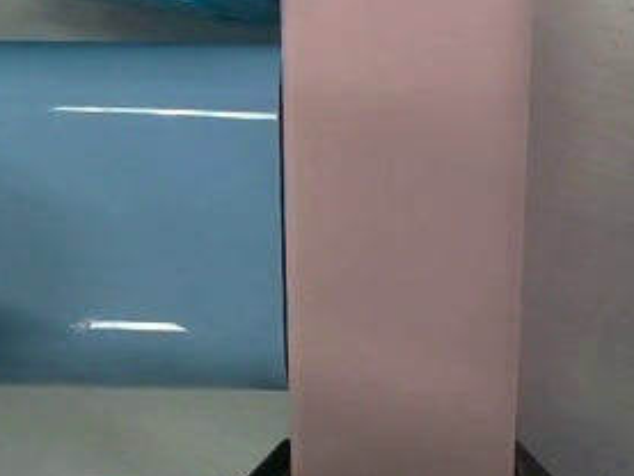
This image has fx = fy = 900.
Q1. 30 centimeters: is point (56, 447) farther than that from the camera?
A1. No

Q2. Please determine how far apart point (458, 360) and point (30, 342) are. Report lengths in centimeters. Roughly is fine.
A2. My estimate is 5 centimeters.

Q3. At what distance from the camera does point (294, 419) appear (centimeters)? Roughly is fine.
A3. About 11 centimeters from the camera.

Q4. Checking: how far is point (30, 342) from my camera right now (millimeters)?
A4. 111 millimeters from the camera.

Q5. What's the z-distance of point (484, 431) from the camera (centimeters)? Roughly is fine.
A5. Somewhere near 10 centimeters.

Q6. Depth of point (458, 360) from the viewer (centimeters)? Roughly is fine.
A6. Close to 10 centimeters.

